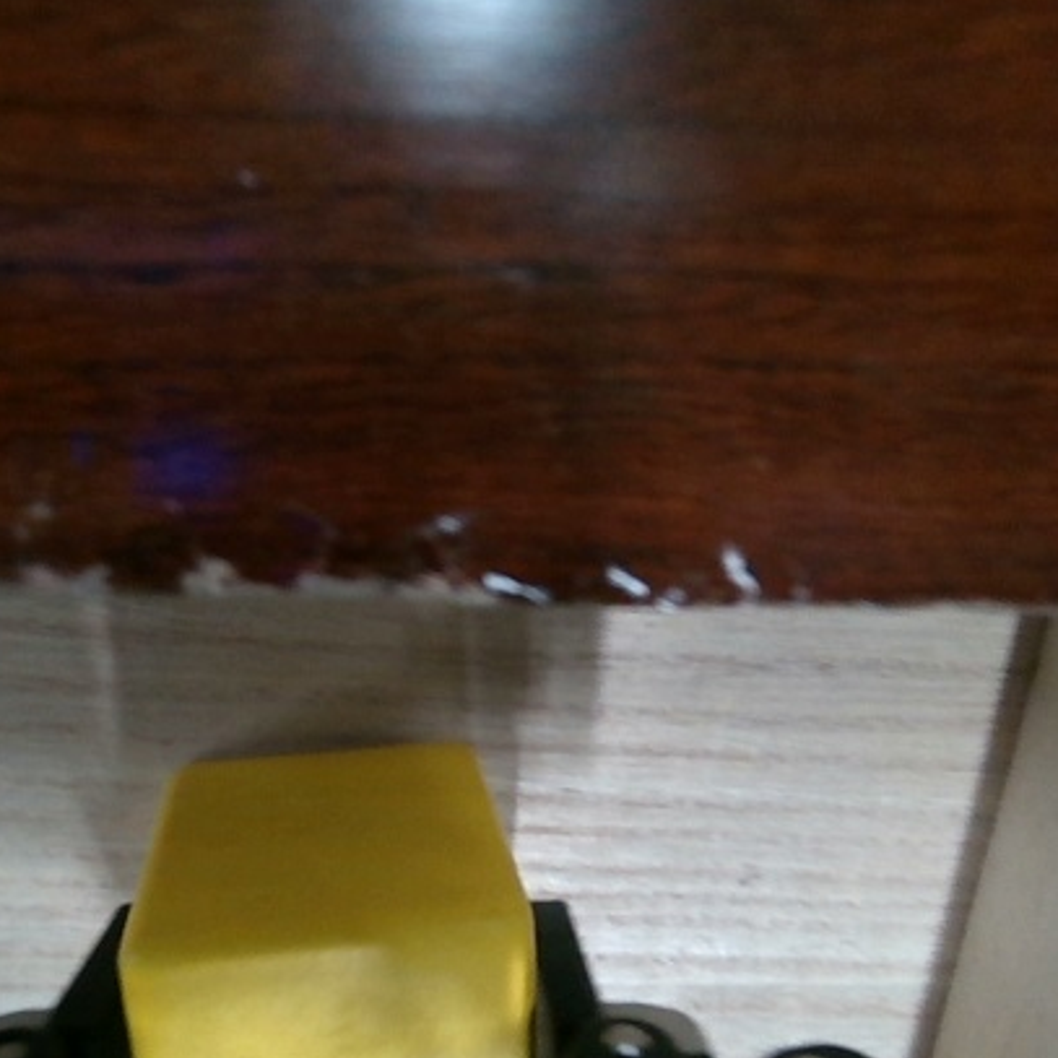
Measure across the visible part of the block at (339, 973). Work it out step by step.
Actual span ≈ 4.8 cm
Edge pixels: (123, 973), (534, 973)
Span in pixels = 534 − 123 = 411 px
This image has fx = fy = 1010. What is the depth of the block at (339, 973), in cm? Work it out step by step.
Depth = focal length × actual span / span in pixels = 1010 × 4.8 / 411 = 11.8 cm
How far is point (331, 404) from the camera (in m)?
0.067
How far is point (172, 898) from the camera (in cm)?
12.6
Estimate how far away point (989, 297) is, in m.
0.070
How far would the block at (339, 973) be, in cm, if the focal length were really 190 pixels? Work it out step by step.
Depth = focal length × actual span / span in pixels = 190 × 4.8 / 411 = 2.2 cm
